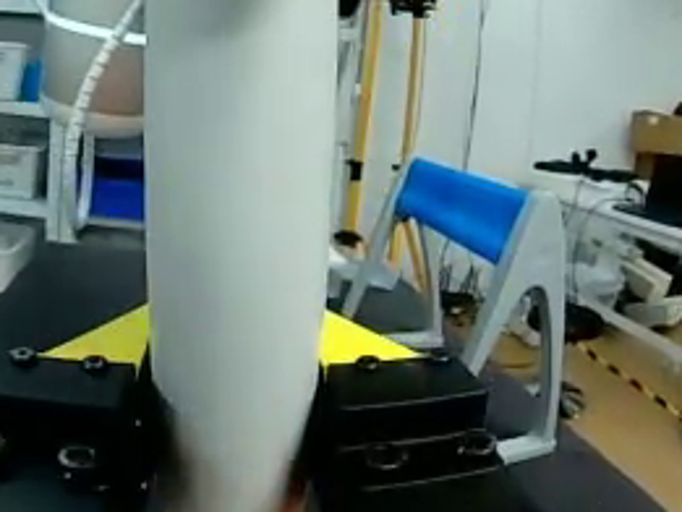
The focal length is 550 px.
What's the spatial distance between the surface at 194,6 and the surface at 573,43, in m? Just the number. Answer: 3.51
Is the surface at 341,267 set back farther from the camera than the surface at 573,43? (Y/N) Answer: N.
Tell me the distance from the camera to the surface at 194,6. (Unit: m) Just the number. Answer: 0.05
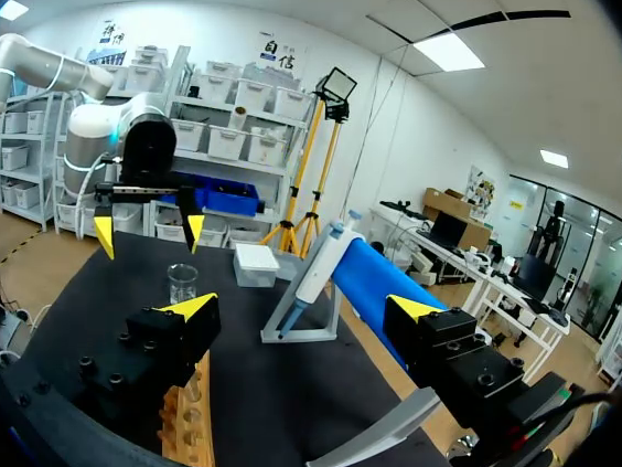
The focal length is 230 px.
What's the spatial distance between the surface at 192,52 and the blue stand at 366,276, in m? Just the number. Answer: 2.54
Is the surface at 192,52 set back farther from the camera than the surface at 384,136? (Y/N) Answer: N.
Tell me the distance from the camera to the blue stand at 366,276. (Unit: m) Just the number. Answer: 0.27
